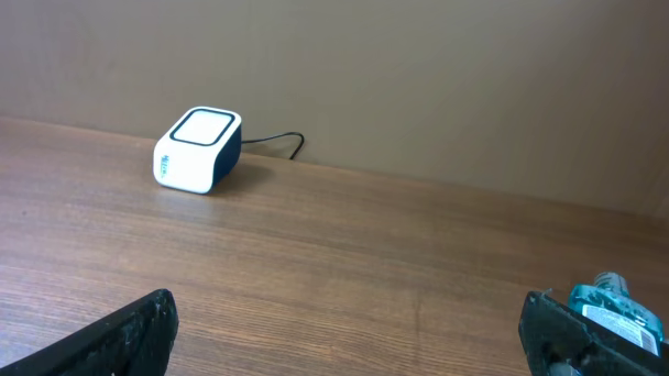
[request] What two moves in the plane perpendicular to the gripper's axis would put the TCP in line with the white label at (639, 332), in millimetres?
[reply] Right by 258mm, down by 185mm.
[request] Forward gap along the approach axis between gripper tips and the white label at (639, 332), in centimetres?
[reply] 15.9cm.
